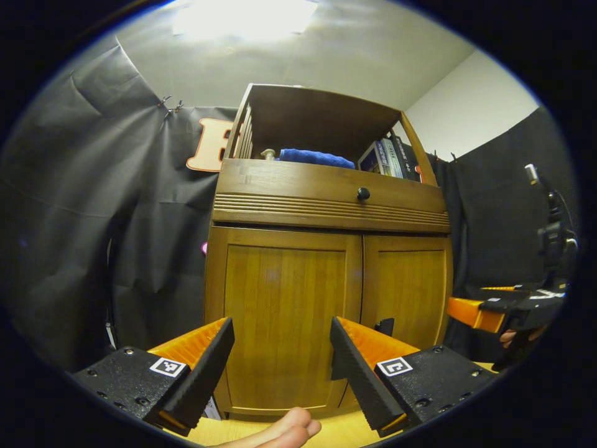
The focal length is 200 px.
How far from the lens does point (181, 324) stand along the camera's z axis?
543mm

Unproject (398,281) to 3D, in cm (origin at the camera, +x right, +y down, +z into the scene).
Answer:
(20.8, 13.1, 35.5)

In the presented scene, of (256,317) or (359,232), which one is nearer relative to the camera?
(256,317)

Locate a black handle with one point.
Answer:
(384, 325)

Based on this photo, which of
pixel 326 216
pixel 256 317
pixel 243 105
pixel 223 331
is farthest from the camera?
pixel 243 105

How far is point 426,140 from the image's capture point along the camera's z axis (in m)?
1.408

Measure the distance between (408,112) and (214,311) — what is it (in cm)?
257.2

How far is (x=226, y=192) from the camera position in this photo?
1.107 ft

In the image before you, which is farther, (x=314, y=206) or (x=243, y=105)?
(x=243, y=105)

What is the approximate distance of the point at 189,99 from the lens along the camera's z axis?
115.4 cm

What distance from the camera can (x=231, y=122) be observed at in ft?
2.612

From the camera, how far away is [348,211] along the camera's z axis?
1.196 feet

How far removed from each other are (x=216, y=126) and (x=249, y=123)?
250 mm

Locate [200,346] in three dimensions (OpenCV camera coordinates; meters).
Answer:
(-0.058, 0.085, 0.088)

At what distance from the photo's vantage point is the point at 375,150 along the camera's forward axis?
635mm

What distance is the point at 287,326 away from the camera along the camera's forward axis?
0.292 metres

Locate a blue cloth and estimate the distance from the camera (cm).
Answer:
[314,157], 41.8 cm

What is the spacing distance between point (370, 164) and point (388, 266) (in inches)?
18.79

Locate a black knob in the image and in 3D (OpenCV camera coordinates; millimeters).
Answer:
(362, 193), at (124, -65, 363)

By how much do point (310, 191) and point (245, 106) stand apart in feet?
1.230
